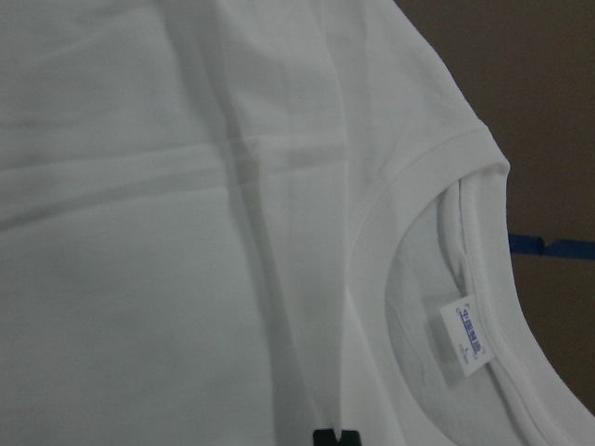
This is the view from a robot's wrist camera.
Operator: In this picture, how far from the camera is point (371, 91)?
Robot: Somewhere near 8.5 inches.
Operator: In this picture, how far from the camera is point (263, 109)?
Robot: Somewhere near 7.6 inches.
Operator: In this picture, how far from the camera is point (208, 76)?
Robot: Somewhere near 7.6 inches.
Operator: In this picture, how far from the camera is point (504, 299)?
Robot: Somewhere near 8.2 inches.
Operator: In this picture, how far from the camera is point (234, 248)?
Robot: Somewhere near 6.9 inches.
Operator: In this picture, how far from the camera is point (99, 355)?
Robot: Somewhere near 6.0 inches.
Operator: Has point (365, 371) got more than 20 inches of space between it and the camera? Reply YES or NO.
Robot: NO
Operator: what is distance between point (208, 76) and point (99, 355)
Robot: Around 4.8 inches, point to point.
